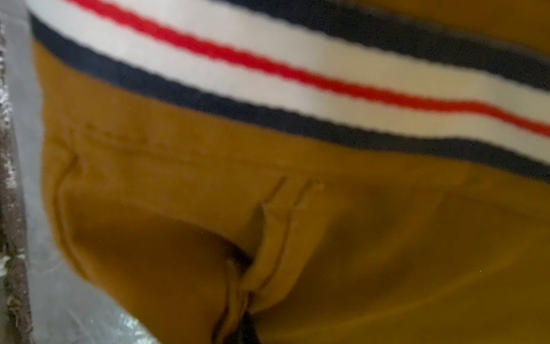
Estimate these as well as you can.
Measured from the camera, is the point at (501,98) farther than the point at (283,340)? No
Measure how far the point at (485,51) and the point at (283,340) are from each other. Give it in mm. 79
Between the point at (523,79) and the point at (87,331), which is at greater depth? point at (87,331)
